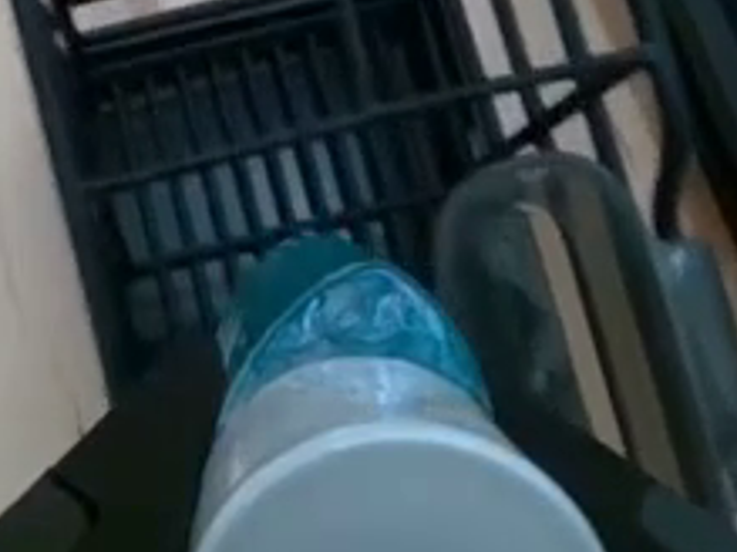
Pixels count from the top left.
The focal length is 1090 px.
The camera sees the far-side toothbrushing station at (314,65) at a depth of 0.190 m.
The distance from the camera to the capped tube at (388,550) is 0.059 m.
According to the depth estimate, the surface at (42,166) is 0.190 m from the camera.
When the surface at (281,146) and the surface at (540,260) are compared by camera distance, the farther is the surface at (281,146).
